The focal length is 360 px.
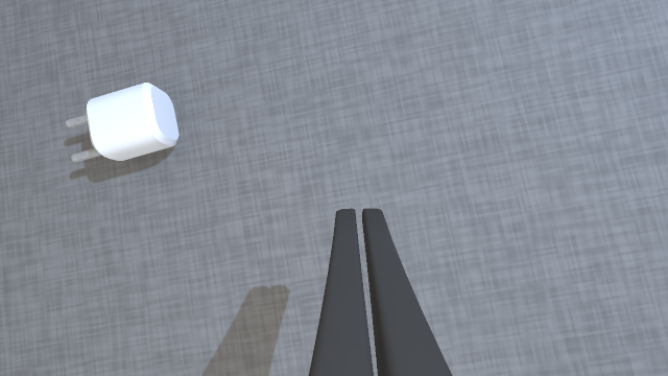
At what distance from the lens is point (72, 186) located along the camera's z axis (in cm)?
20.3

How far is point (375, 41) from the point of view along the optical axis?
191mm

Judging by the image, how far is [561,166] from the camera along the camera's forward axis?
175 mm

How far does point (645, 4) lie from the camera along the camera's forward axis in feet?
0.583

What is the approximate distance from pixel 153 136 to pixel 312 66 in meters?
0.087

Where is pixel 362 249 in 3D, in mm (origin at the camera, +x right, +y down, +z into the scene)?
(14, 30, 181)

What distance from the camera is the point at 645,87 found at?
0.570ft

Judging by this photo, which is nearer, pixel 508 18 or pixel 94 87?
pixel 508 18

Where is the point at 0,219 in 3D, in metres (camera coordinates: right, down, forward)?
(-0.189, 0.018, 0.206)

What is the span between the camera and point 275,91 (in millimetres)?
195

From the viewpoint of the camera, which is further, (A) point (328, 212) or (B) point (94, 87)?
(B) point (94, 87)

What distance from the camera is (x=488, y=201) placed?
0.177 meters

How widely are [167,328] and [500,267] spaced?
0.558 feet

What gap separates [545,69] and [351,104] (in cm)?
9.7

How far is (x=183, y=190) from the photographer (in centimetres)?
19.5

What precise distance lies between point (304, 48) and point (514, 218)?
0.138m
